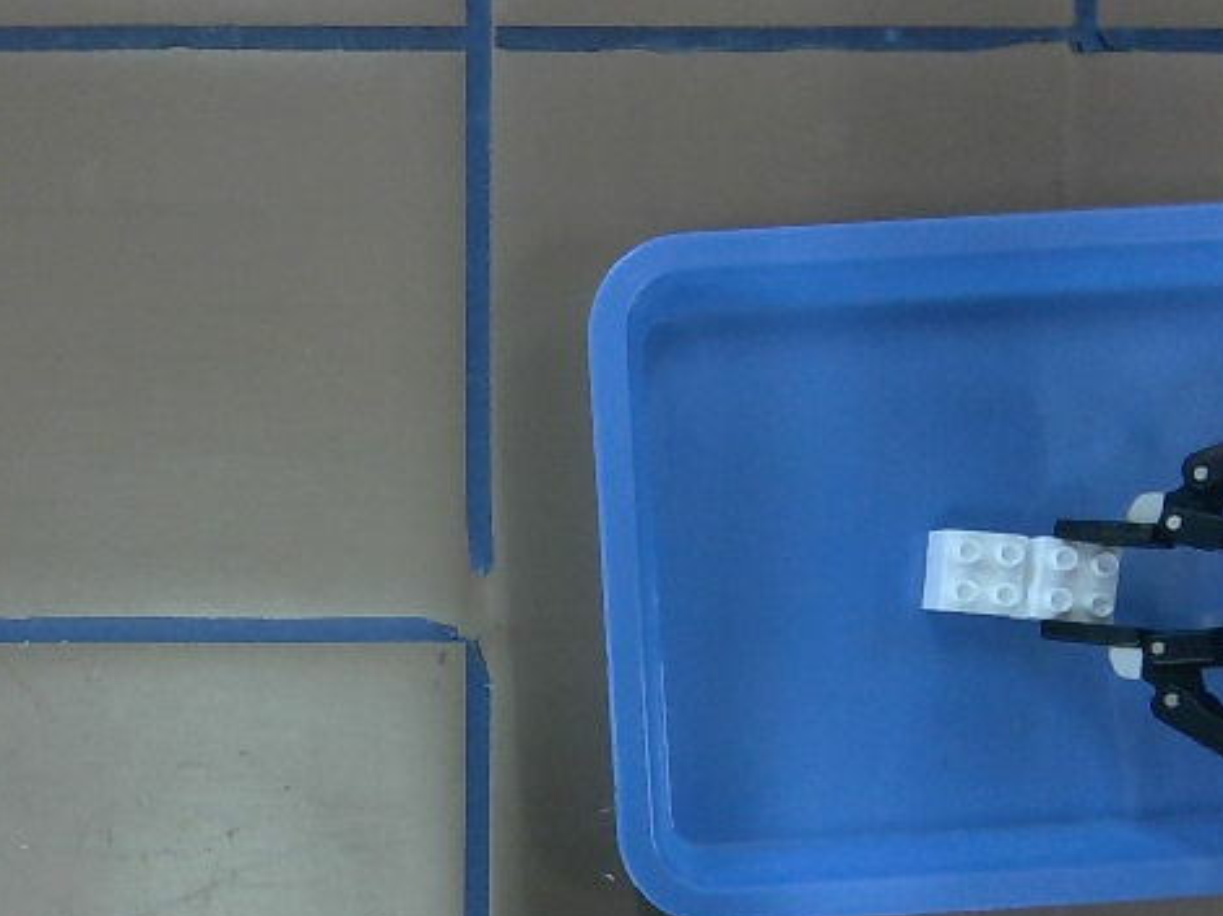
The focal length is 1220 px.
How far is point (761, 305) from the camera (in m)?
0.47
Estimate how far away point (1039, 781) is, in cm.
48.7
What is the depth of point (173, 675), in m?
0.48
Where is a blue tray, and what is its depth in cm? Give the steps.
Position in the image: (823, 391)
Opposite edges: (942, 222), (980, 905)
Apparent size = sqrt((980 - 942)**2 + (905 - 222)**2) = 684 px
Actual size ~ 25.7 cm
Distance = focal length * actual size / apparent size = 1220 * 25.7 / 684 = 45.8 cm
